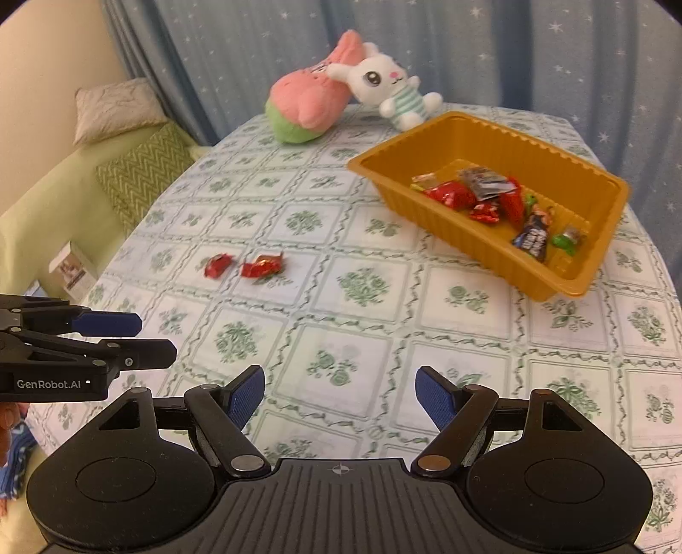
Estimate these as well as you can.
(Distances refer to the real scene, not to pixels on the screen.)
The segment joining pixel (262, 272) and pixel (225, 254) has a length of 8.0 centimetres.
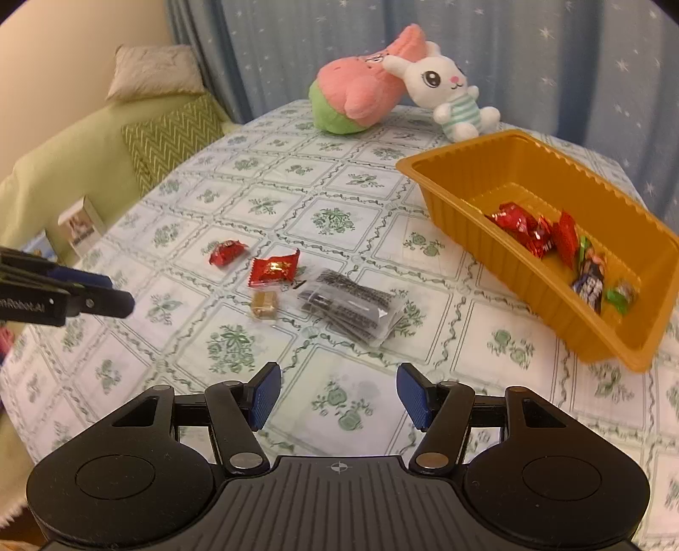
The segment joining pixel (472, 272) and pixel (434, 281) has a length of 3.9 centimetres.
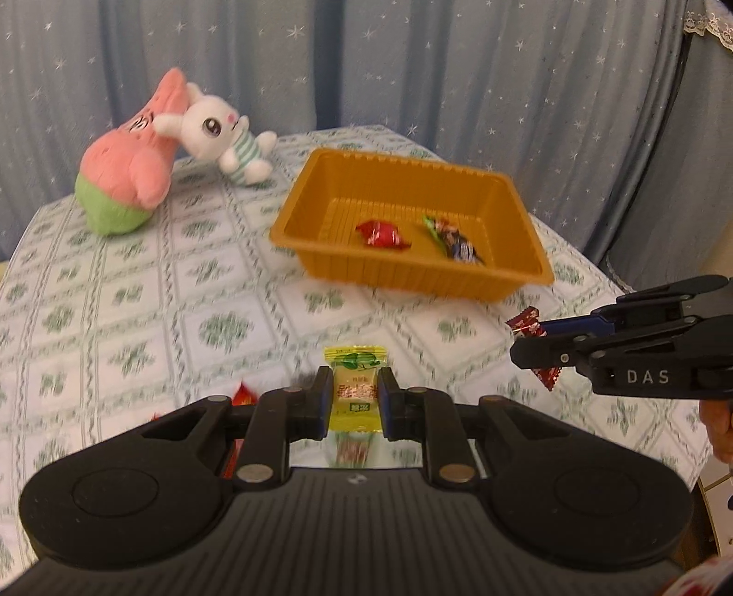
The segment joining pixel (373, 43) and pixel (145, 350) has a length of 73.2 centimetres.
